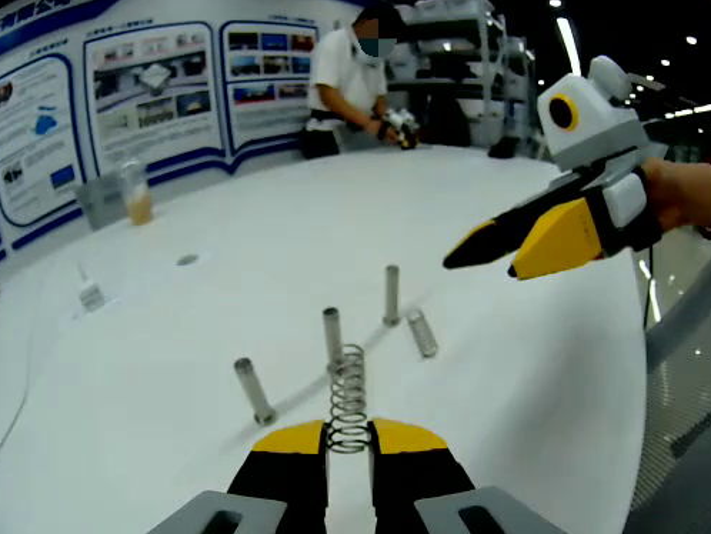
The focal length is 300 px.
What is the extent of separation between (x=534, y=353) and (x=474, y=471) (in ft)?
0.426

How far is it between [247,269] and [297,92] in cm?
247.1

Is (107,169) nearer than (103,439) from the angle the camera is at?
No

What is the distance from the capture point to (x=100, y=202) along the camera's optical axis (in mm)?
1105

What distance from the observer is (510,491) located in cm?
12.9

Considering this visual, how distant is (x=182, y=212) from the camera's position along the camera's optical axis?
0.708 metres

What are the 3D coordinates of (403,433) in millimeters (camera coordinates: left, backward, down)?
(-17, -90, 56)

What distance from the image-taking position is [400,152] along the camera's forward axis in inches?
53.99

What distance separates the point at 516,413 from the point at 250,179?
1046 millimetres

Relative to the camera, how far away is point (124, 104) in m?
1.327

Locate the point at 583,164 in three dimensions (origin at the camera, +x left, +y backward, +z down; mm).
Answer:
(-165, -164, -75)

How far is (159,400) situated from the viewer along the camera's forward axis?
0.199 meters

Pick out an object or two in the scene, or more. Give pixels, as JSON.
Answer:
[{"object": "held spring", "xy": [347, 383]}]

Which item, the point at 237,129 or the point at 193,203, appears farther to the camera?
the point at 237,129

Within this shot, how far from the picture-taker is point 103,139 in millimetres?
1306

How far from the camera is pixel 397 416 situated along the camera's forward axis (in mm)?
193

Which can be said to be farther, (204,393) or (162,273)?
(162,273)

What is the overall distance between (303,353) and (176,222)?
0.577 meters
